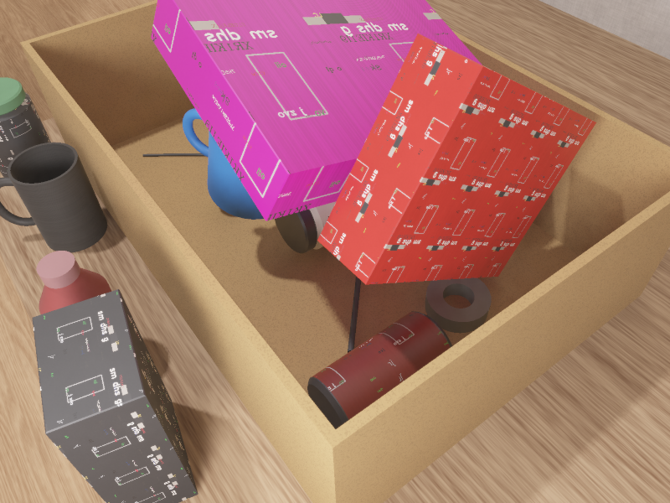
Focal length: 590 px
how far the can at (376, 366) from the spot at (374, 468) Approximately 0.097 m
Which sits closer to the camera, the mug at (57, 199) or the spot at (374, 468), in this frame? The spot at (374, 468)
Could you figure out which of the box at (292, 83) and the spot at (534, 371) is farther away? The spot at (534, 371)
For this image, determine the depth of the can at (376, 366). Approximately 0.490 m
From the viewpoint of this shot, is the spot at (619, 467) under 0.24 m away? No
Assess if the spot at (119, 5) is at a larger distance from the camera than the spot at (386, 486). Yes
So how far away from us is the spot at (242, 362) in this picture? Approximately 0.450 m
